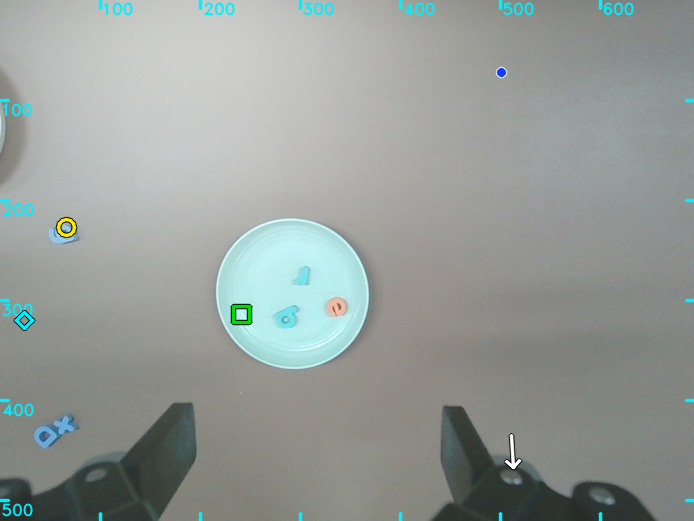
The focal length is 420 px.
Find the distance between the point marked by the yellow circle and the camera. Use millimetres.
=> 560 mm
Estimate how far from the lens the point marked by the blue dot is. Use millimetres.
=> 520 mm
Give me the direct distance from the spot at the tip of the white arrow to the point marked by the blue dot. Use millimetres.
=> 525 mm
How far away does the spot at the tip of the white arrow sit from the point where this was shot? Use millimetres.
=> 107 mm
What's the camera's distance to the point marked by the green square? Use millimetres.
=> 564 mm
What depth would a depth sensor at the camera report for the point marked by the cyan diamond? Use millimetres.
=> 590 mm
